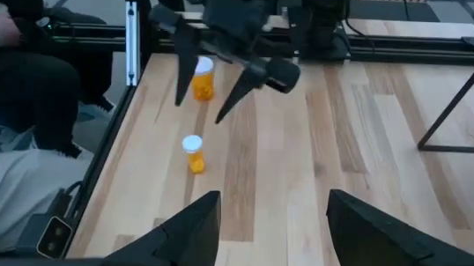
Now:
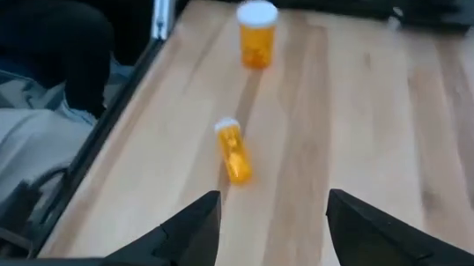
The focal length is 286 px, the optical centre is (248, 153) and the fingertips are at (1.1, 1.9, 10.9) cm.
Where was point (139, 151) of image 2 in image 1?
[131, 163]
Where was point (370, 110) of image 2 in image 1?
[282, 120]
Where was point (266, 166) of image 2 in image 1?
[217, 160]
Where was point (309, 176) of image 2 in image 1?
[244, 164]
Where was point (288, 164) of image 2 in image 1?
[231, 158]
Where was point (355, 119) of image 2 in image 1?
[272, 126]
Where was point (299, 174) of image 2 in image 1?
[238, 164]
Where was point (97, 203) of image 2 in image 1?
[107, 203]
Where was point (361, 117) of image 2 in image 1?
[276, 125]
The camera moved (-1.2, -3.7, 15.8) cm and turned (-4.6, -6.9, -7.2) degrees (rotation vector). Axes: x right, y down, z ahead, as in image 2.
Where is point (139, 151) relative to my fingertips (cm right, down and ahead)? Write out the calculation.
In image 1: (131, 163)
Lens distortion: small
With the camera's turn undone = (131, 163) rotated by (4.6, 6.9, 7.2) degrees = (170, 128)
Shift in x = 170 − 139 = 31 px
Pixels from centre = 170 − 248 = -78 px
Depth = (focal length × move right − pixels from centre × move ahead) ÷ shift = (286 × (-1.2) − (-78) × 15.8) ÷ 31 = (-343.2 − (-1232.4)) ÷ 31 = 889.2 ÷ 31 = 28.7 cm
Right of the camera = (x − centre x) × depth ÷ focal length = (139 − 248) × 28.7 ÷ 286 = -10.9 cm
Down from the camera = (y − centre y) × depth ÷ focal length = (151 − 153) × 28.7 ÷ 286 = -0.2 cm
Offset = (right, down, depth) − fingertips = (-10.9, -0.2, 28.7) − (1.1, 1.9, 10.9) = (-12.0, -2.1, 17.8) cm
Between the fingers? no
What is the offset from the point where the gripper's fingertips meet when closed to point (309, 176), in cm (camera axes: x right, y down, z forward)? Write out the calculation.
In image 1: (244, 164)
Lens distortion: small
With the camera's turn undone = (244, 164) rotated by (4.6, 6.9, 7.2) degrees = (279, 143)
Shift in y = 143 − 176 = -33 px
Pixels from centre = 143 − 153 = -10 px
Depth = (focal length × move down − pixels from centre × move ahead) ÷ shift = (286 × (-3.7) − (-10) × 15.8) ÷ (-33) = (-1058.2 − (-158)) ÷ (-33) = -900.2 ÷ (-33) = 27.3 cm
Right of the camera = (x − centre x) × depth ÷ focal length = (309 − 248) × 27.3 ÷ 286 = 5.8 cm
Down from the camera = (y − centre y) × depth ÷ focal length = (176 − 153) × 27.3 ÷ 286 = 2.2 cm
Offset = (right, down, depth) − fingertips = (5.8, 2.2, 27.3) − (1.1, 1.9, 10.9) = (4.7, 0.3, 16.4) cm
Between the fingers? no
